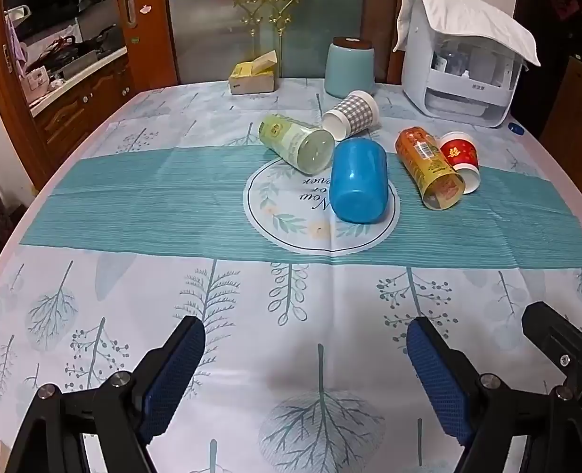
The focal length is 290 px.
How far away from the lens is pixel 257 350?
0.787 ft

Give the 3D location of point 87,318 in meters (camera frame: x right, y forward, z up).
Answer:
(-0.225, 0.253, -0.087)

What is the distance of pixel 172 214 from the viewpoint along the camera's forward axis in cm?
35.4

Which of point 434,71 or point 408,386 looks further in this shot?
point 434,71

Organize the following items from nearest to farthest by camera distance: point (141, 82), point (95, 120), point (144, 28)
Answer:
point (144, 28), point (141, 82), point (95, 120)

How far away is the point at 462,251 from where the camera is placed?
1.015 ft

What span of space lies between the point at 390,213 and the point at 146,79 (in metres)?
0.802

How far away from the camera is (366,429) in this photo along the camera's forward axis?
7.48 inches

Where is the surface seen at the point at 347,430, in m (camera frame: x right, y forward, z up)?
(0.043, 0.190, -0.154)

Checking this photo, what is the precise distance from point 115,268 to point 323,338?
0.248 m

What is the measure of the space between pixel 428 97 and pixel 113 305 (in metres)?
0.669

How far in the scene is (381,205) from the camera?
0.309 meters

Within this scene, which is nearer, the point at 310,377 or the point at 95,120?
the point at 310,377

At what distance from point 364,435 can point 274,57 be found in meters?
0.765

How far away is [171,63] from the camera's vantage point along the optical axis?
66.8cm

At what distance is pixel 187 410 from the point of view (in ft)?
0.660

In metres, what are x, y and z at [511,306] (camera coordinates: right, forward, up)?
(0.251, 0.255, -0.079)

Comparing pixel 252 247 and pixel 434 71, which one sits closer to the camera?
pixel 252 247

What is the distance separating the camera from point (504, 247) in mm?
311

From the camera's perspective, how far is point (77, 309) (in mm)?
259

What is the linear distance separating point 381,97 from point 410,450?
0.679 m

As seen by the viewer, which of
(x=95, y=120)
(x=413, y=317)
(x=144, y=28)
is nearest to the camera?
(x=413, y=317)

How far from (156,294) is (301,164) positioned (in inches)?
9.54
